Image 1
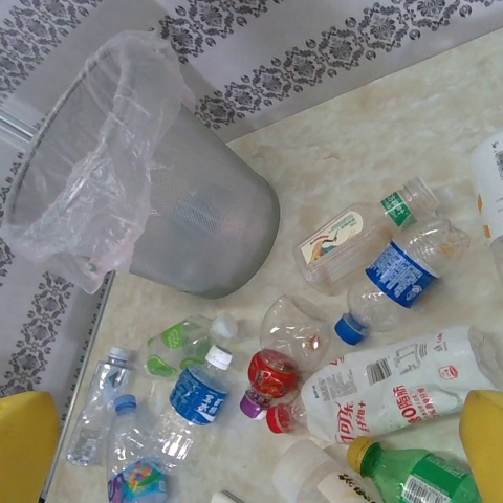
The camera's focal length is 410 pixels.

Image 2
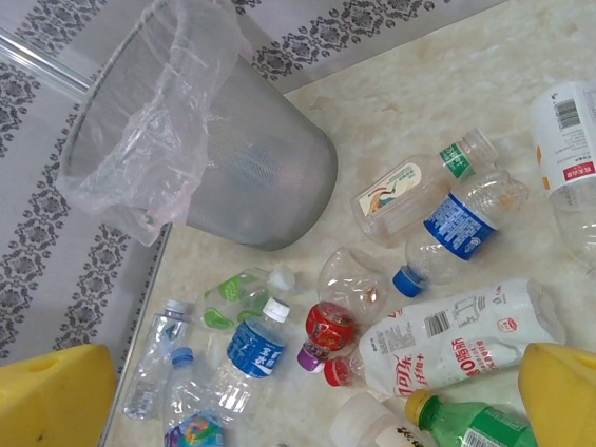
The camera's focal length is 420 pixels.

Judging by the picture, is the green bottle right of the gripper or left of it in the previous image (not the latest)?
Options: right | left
right
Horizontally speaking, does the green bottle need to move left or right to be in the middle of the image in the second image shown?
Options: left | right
left
